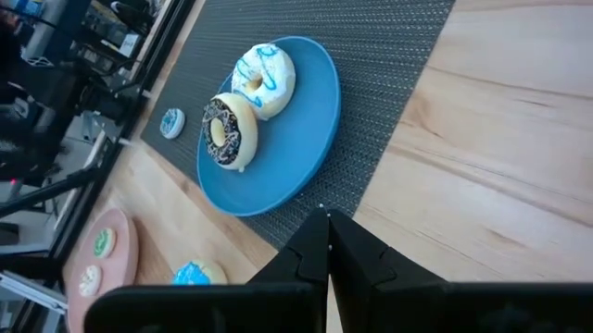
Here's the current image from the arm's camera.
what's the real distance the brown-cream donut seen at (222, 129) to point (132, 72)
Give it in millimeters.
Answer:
451 mm.
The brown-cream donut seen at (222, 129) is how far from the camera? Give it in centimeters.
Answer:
32.6 cm.
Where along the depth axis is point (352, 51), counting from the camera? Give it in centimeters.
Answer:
30.4 cm.
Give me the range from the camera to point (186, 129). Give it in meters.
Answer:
0.472 m.
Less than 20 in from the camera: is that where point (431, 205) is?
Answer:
Yes.
